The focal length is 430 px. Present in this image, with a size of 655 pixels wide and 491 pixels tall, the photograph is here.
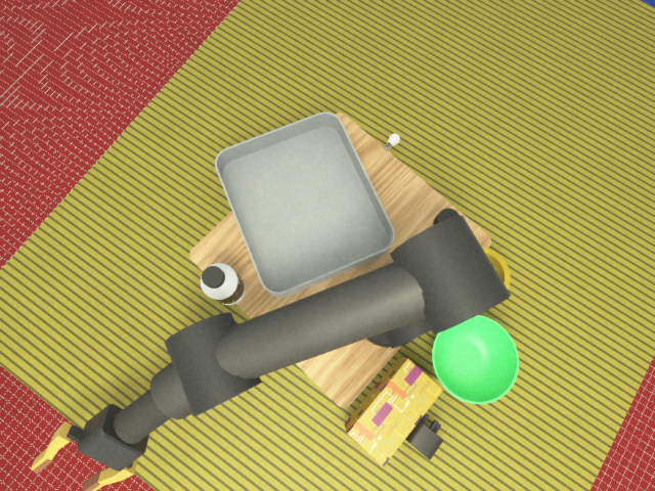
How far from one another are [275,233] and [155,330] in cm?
24.8

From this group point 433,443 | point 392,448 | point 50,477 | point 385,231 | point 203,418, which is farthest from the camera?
point 50,477

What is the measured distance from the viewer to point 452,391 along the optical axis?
640mm

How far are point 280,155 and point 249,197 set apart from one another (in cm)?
9.5

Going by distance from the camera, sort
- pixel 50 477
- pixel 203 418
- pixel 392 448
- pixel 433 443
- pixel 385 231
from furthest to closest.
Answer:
pixel 50 477, pixel 385 231, pixel 203 418, pixel 433 443, pixel 392 448

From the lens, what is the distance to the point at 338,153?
0.770m

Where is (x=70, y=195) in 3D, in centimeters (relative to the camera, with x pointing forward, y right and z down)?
(74.9, -44.5, -8.6)

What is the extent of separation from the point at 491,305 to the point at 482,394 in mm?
316

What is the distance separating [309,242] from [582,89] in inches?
23.21

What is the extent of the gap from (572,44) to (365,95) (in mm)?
417

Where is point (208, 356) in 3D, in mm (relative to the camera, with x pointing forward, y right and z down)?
(477, -131, 122)

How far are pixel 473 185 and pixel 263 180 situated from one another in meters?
0.368

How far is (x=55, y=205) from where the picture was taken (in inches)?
67.25

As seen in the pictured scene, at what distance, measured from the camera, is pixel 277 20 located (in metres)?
0.843

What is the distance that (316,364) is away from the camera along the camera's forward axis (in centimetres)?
68.2

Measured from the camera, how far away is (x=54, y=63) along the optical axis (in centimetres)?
186.8

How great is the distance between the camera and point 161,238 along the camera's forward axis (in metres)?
0.731

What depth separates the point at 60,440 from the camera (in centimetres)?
52.1

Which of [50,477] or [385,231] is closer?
[385,231]

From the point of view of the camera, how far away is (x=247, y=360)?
46.9cm

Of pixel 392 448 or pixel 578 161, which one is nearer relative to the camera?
pixel 392 448

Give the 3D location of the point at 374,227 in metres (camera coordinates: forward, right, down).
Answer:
(0.736, 0.079, -0.030)

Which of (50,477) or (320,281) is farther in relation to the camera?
(50,477)
